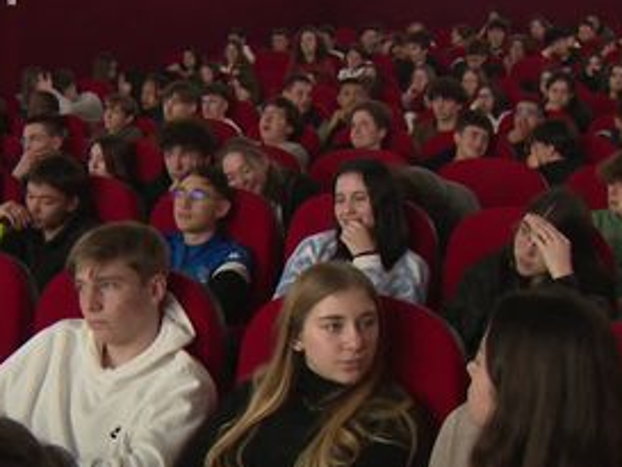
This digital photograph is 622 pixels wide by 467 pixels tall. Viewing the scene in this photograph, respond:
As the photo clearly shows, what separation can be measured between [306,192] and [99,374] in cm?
230

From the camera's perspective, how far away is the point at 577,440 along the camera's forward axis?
1.74 meters

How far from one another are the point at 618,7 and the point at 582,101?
1008 cm

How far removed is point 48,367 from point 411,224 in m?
1.61

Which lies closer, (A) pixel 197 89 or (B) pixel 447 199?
(B) pixel 447 199

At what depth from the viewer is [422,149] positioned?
22.1 ft

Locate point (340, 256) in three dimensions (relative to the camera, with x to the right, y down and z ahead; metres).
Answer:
(0.09, 0.07, 3.97)

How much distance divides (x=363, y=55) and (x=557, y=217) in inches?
359

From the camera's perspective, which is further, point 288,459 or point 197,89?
point 197,89

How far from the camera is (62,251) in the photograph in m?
4.33

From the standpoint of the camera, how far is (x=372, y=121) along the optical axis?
6.23m

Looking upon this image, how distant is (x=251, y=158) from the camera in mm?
4916

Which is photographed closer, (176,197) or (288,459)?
(288,459)

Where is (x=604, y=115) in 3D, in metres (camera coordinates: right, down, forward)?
(1.95, -0.79, 8.20)

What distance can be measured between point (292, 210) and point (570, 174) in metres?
1.30

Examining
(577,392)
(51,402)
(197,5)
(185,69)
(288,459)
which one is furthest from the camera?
(197,5)

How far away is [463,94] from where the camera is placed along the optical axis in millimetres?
7289

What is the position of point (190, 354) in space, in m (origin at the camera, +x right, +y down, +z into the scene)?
(-0.27, 0.27, 2.80)

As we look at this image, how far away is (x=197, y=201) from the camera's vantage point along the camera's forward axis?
4.20 meters

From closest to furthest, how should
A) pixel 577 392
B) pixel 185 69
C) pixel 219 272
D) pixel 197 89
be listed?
pixel 577 392 → pixel 219 272 → pixel 197 89 → pixel 185 69

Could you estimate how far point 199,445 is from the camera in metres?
2.53

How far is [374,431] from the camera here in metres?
2.35

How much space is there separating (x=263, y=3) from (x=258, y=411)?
1502 centimetres
